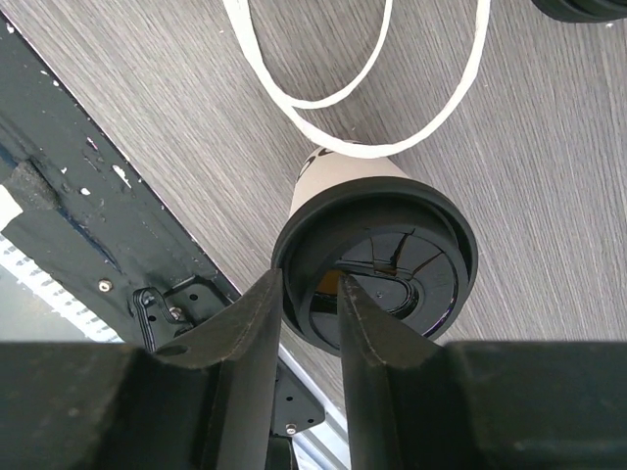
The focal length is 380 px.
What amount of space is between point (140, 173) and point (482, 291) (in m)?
0.274

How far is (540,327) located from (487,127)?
201 millimetres

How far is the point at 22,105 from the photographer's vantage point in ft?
0.725

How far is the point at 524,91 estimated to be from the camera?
0.771ft

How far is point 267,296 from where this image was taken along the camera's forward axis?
0.365 ft

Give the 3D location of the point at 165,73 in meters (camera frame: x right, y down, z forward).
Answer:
(-0.086, -0.092, 0.218)

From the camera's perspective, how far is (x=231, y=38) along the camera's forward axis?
0.693 ft

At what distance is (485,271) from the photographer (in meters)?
0.304

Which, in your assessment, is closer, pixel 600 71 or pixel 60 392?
pixel 60 392

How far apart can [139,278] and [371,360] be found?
0.262 m

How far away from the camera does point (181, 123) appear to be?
23.3cm

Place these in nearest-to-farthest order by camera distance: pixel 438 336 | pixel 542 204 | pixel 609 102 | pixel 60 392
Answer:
1. pixel 60 392
2. pixel 438 336
3. pixel 609 102
4. pixel 542 204

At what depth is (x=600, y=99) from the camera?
0.240 meters

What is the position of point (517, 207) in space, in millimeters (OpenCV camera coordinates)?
(147, -20, 276)

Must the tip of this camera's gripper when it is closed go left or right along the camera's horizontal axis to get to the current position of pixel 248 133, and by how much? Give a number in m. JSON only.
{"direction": "left", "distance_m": 0.039}

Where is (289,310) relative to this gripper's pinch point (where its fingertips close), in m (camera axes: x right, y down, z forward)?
(-0.008, 0.014, 0.013)

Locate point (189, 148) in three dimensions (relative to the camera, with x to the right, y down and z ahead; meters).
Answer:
(-0.079, -0.054, 0.240)

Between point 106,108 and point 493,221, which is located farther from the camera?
point 493,221

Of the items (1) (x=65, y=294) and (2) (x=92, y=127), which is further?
(1) (x=65, y=294)

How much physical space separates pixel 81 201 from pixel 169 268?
0.074m

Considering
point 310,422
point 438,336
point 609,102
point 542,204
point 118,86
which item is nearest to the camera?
point 438,336

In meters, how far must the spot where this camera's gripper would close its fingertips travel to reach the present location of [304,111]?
0.126

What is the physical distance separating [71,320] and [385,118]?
0.283 m

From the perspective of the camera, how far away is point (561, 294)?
32.2 centimetres

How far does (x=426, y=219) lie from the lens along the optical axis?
0.470 ft

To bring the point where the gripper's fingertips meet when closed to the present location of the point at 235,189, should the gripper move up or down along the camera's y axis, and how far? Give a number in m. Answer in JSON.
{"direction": "up", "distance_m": 0.048}

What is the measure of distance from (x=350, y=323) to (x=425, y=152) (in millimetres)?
185
